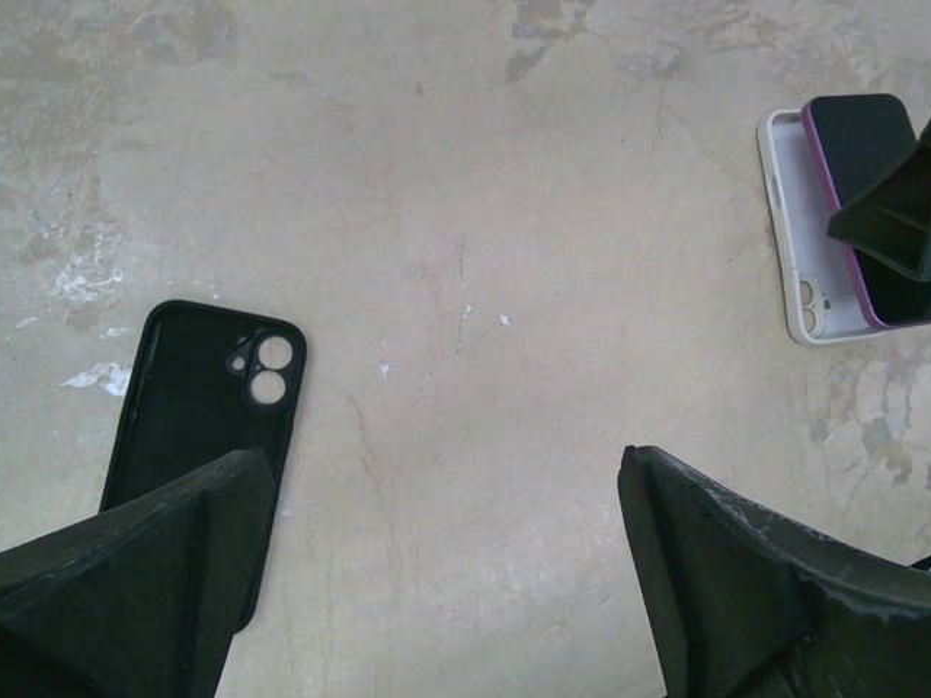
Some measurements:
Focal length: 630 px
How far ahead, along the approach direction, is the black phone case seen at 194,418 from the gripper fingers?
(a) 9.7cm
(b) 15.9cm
(a) 9.7cm
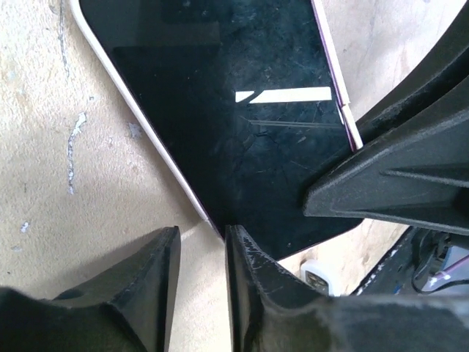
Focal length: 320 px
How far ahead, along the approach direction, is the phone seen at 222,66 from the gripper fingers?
2.4cm.
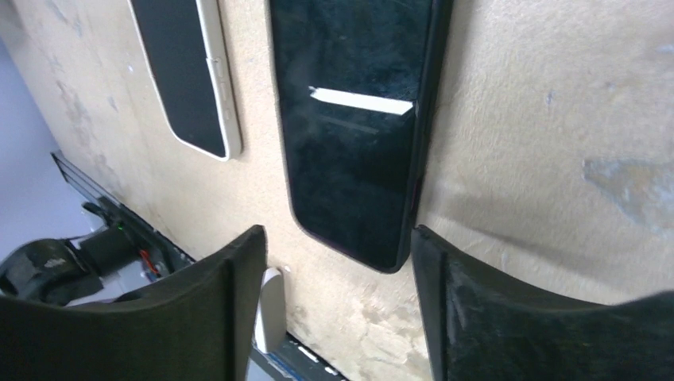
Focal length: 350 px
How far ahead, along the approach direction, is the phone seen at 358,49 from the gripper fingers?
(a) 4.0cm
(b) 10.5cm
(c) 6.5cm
(a) 4.0cm
